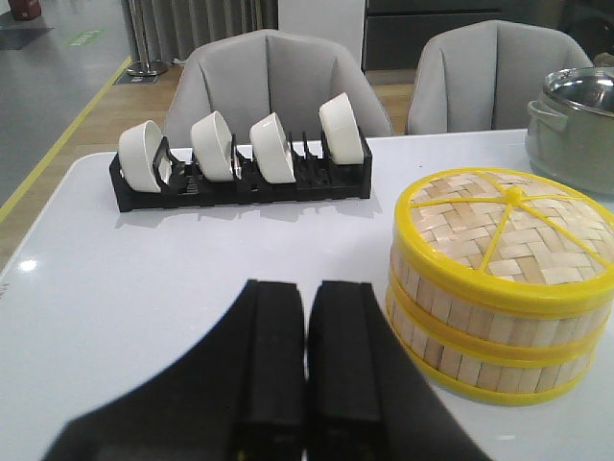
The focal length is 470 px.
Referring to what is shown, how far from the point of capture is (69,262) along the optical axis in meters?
0.647

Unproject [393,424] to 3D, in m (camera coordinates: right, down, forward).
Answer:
(0.013, 0.032, 0.070)

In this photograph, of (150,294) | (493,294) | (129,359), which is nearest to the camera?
(493,294)

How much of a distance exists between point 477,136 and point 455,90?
196 millimetres

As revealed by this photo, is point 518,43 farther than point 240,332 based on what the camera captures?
Yes

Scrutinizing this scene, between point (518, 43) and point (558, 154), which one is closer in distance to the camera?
point (558, 154)

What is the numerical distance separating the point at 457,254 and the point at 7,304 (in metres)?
0.530

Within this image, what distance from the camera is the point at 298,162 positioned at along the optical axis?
2.713ft

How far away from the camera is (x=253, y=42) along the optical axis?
1046 millimetres

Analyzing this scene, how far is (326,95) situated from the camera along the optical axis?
108.8 cm

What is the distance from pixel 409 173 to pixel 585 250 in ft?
1.479

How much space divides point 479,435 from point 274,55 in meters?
0.864

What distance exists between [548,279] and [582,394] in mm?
161

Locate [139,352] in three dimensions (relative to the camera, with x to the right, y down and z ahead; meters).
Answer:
(-0.183, 0.156, 0.515)

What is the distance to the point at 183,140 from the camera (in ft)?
3.178

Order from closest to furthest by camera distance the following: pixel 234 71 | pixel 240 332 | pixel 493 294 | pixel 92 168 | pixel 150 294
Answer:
pixel 240 332
pixel 493 294
pixel 150 294
pixel 92 168
pixel 234 71

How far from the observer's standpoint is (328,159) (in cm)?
80.6

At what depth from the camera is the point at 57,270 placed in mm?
634

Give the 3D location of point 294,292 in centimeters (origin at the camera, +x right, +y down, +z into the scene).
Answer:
(-0.3, 1.9, 10.7)

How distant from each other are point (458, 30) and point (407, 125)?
279 mm

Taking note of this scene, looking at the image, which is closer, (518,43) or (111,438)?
(111,438)

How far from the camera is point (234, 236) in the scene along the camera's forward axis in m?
0.694

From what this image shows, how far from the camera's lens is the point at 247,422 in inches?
2.78
